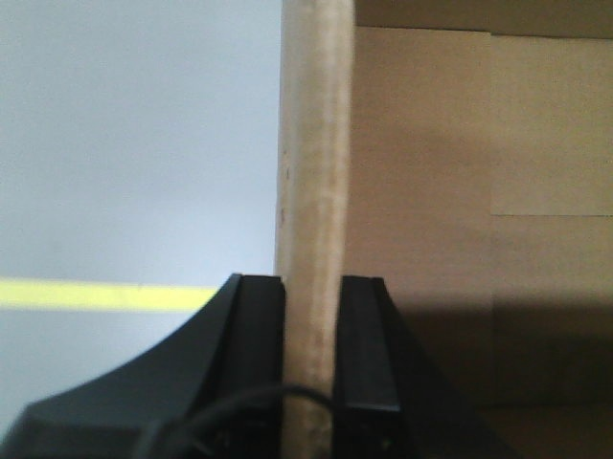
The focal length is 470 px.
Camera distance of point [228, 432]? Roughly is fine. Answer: 0.07 m from the camera.
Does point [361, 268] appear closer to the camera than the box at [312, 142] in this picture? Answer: No.
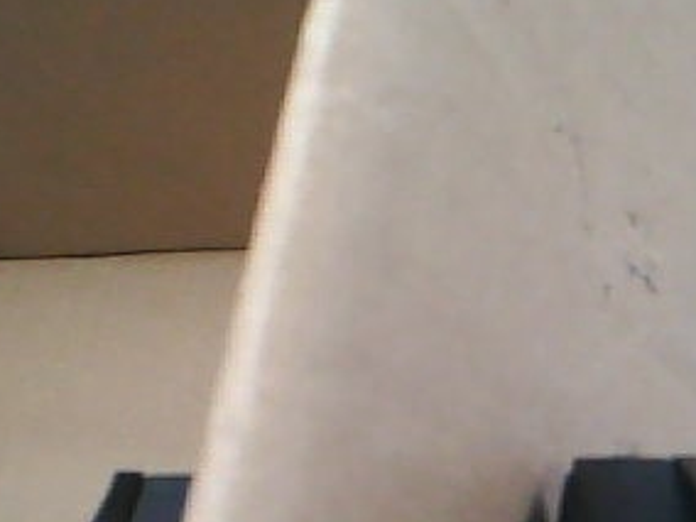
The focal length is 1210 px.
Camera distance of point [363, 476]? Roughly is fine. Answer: 0.09 m from the camera.
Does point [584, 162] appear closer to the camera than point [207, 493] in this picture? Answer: No.
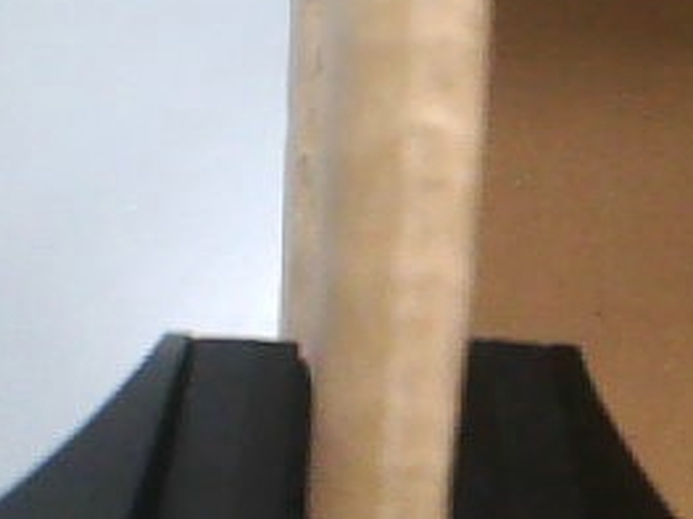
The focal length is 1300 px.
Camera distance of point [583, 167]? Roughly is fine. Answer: 0.32 m from the camera.
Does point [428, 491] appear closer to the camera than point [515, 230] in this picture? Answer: Yes.
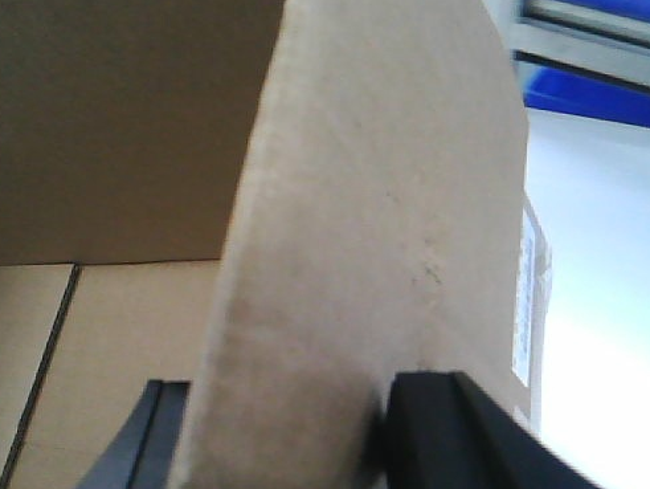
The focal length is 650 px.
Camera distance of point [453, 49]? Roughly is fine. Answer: 0.15 m from the camera.
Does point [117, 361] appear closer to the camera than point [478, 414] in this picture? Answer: No.
